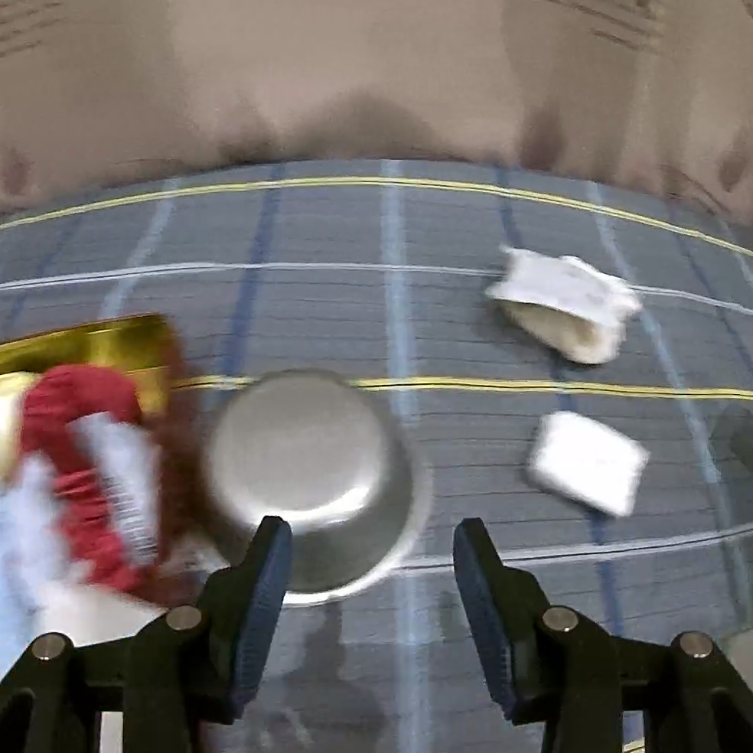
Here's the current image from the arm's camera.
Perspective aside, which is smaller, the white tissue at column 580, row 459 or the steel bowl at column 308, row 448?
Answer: the white tissue
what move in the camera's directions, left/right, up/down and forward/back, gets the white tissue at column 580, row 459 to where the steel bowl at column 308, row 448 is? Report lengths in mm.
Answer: left: 141 mm, up: 11 mm, back: 32 mm
